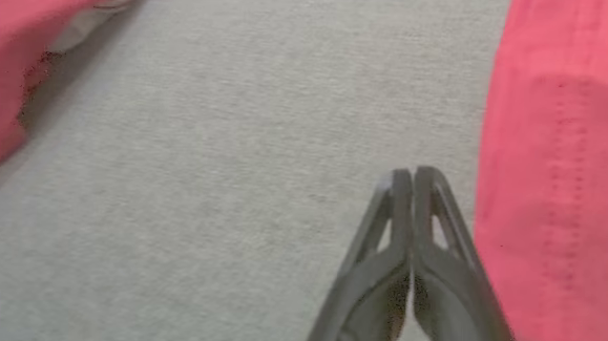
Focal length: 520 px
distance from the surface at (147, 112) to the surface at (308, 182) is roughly 11.5cm
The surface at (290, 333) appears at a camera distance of 16.7cm.
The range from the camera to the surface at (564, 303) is 10.1cm.
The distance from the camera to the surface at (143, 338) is 19.3cm.
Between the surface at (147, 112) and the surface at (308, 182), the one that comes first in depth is the surface at (308, 182).
